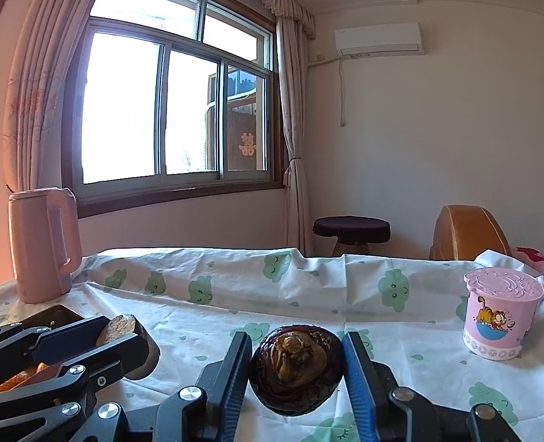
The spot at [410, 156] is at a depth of 2.155 m.
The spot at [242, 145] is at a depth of 2.232 m.
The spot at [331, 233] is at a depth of 2.049 m.
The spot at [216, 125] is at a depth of 1.938 m.
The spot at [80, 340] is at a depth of 0.128 m.
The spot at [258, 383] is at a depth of 0.096 m.
